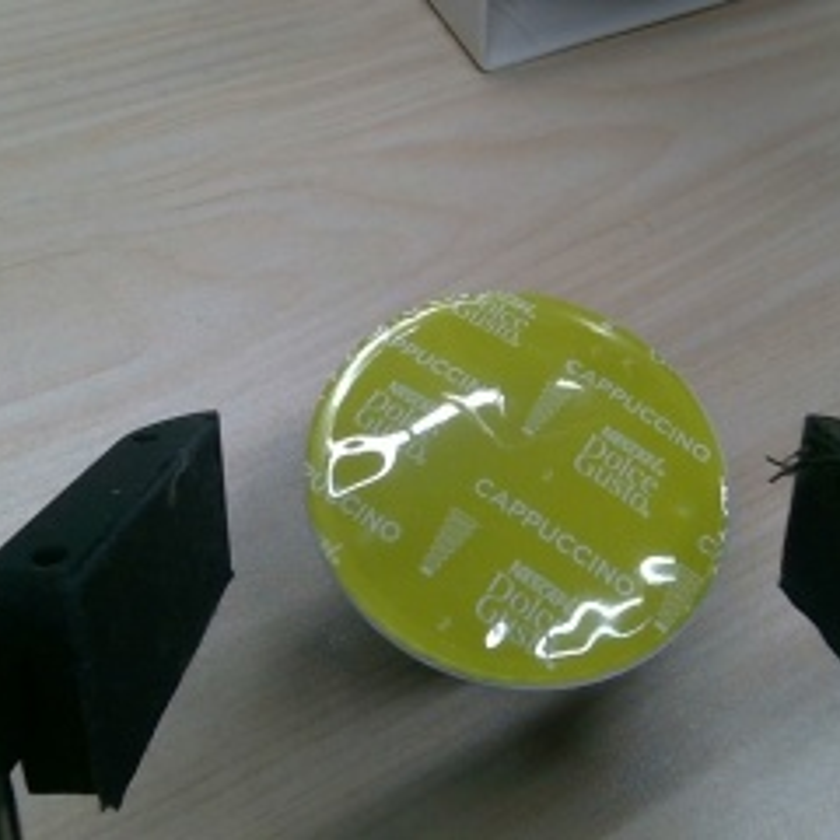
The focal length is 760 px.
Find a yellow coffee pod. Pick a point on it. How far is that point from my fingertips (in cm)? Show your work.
Where the fingertips would meet: pixel (510, 463), depth ≈ 11.2 cm
Yellow coffee pod: pixel (516, 463), depth ≈ 9.6 cm
Forward = object depth - fingertip depth = 9.6 - 11.2 = -1.6 cm
Right of the fingertips ≈ -0.1 cm
Down from the fingertips ≈ -0.1 cm
Total distance = √(forward² + right² + down²) = √((-1.6)² + (-0.1)² + (-0.1)²) = 1.6 cm
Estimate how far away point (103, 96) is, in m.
0.168
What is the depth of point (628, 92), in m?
0.182
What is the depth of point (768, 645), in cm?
12.3
